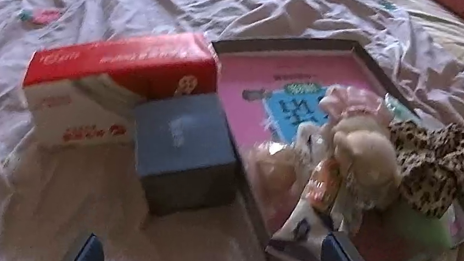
If every pixel's x were replaced by width minus x, which side would the red box at pixel (82,93) land on, right or left?
A: right B: left
A
Suppose a half-photo thumbnail must exclude the red box at pixel (82,93). Which half, left or right, should it show?
A: right B: left
A
